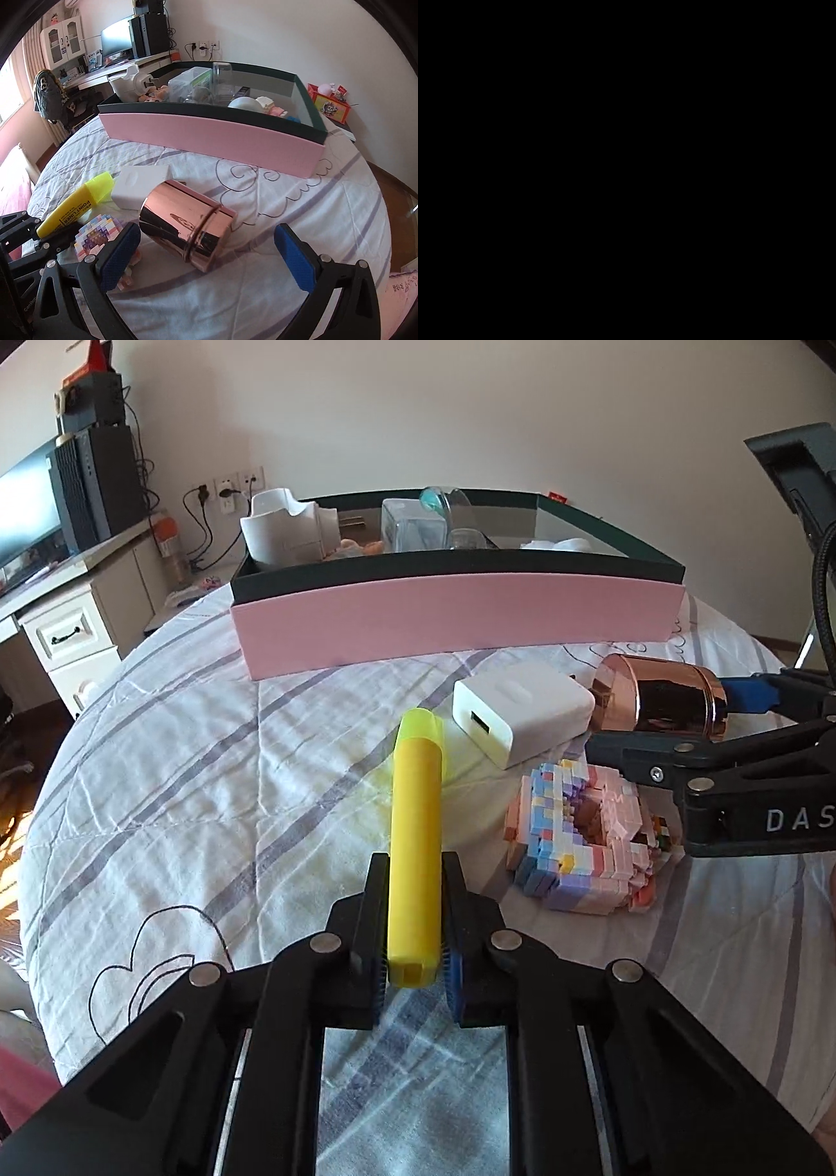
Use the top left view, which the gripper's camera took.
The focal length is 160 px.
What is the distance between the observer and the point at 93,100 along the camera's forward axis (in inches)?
48.20

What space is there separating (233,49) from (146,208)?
1328mm

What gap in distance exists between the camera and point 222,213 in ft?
0.302

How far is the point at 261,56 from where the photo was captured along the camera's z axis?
35.05 inches

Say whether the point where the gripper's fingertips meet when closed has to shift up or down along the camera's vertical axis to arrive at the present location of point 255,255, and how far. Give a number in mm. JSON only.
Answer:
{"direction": "down", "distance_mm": 18}

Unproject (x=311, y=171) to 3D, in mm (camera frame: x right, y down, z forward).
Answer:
(107, -7, 138)

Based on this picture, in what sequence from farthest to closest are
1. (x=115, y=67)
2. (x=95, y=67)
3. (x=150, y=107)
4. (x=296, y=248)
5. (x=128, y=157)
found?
(x=95, y=67) > (x=115, y=67) > (x=128, y=157) > (x=150, y=107) > (x=296, y=248)

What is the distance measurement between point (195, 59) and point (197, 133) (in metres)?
1.321

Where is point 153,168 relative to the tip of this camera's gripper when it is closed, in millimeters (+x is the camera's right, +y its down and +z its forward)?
(-48, -47, 11)

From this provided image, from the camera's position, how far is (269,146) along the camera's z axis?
0.137 meters

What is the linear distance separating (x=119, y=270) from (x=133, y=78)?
0.725ft

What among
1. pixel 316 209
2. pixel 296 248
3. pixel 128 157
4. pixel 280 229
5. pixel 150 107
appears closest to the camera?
pixel 296 248

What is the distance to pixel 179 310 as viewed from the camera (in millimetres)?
80

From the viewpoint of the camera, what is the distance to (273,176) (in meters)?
0.149

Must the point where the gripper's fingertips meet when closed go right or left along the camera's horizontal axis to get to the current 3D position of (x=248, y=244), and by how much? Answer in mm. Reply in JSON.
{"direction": "right", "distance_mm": 30}

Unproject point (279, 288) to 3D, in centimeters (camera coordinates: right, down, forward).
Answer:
(5.2, 7.6, 8.5)

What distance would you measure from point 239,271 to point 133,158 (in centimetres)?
16.1

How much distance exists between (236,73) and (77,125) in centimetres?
180.8

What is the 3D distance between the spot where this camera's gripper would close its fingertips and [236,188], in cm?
4.1

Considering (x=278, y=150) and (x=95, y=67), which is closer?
(x=278, y=150)

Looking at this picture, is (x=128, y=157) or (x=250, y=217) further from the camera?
(x=128, y=157)

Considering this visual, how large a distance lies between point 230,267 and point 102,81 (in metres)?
1.403

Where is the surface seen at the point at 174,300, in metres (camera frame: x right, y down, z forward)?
(-0.022, 0.082, 0.086)

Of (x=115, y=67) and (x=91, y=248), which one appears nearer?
(x=91, y=248)

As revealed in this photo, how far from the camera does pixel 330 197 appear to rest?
0.127 m

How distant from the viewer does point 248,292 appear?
0.286ft

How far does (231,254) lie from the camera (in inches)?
4.20
